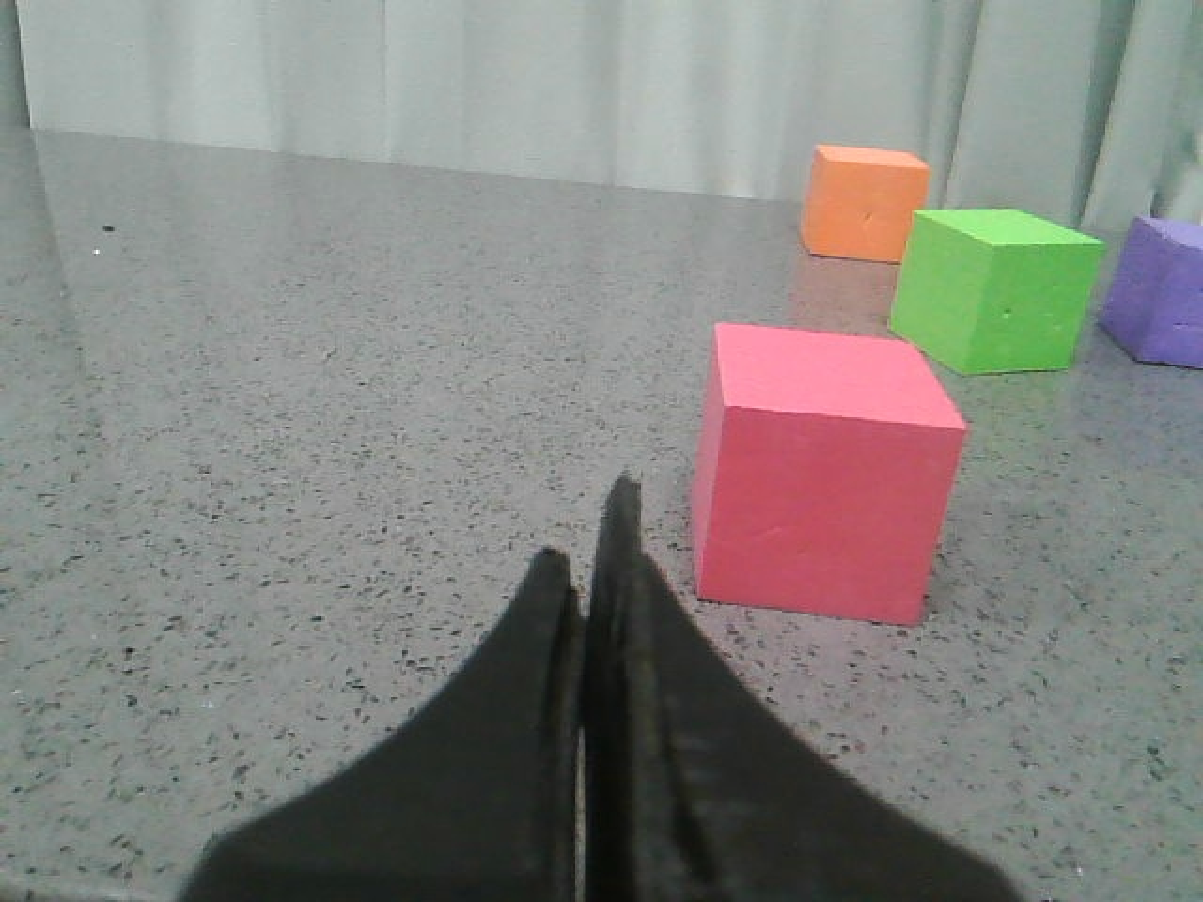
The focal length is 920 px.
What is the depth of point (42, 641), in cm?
21.9
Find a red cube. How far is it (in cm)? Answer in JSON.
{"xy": [833, 433], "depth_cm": 23.0}
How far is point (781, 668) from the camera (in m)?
0.232
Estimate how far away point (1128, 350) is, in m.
0.466
